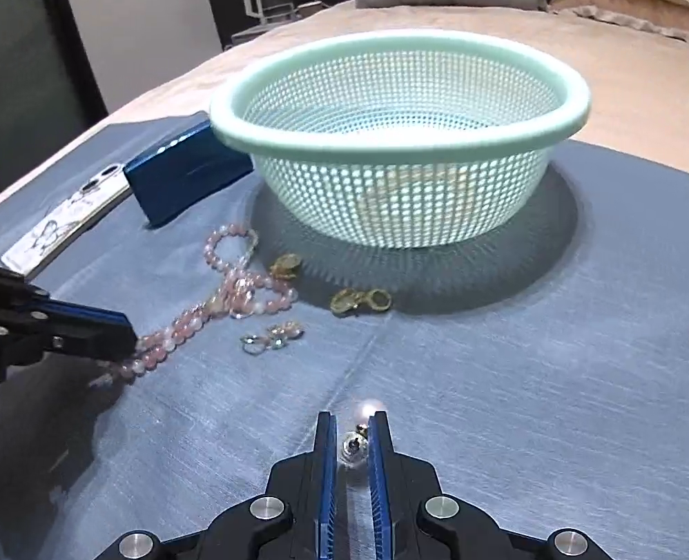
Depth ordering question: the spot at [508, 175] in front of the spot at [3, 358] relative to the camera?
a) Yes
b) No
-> b
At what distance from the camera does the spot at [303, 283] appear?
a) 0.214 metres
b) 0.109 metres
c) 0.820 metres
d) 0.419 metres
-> a
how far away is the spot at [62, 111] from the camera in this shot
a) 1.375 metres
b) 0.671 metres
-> a
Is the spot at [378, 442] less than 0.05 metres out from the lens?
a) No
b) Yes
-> a
